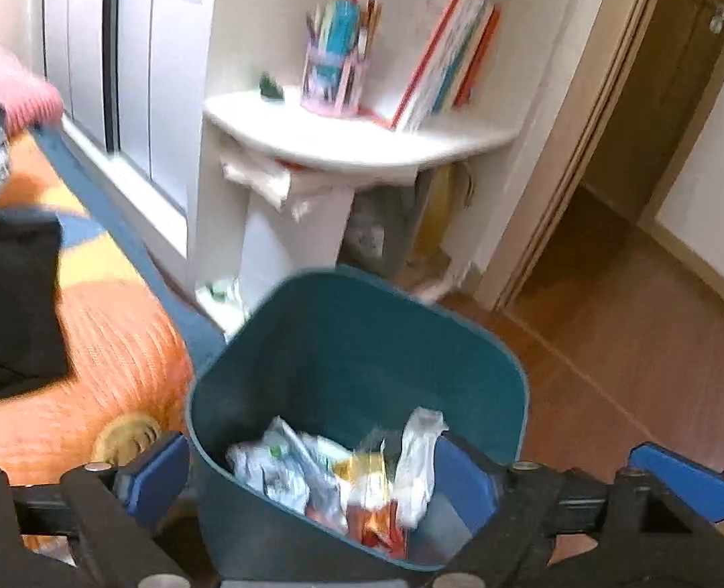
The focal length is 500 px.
Q1. Using depth, how far is the white corner shelf seen at column 358, row 141 from the orange cover seen at column 5, row 442?
A1. 0.599 meters

Q2. What's the distance to the teal trash bin seen at column 358, row 356 from the camera position?
A2. 0.499 meters

Q3. The white corner shelf seen at column 358, row 141 or the orange cover seen at column 5, row 442, which one's closer?
A3. the orange cover

Q4. At what distance from the camera does pixel column 145, row 67 appear?
A4. 0.905 meters

Q5. Please identify which of pixel column 151, row 45 and pixel column 92, row 76 is nearest the camera.
A5. pixel column 151, row 45

Q6. In this photo, does pixel column 692, row 288 lie less than 0.8 meters from the point the shot was taken from?
A6. no

Q7. Seen from the camera, which is farther off, pixel column 592, row 526 or pixel column 39, row 31?
A7. pixel column 39, row 31

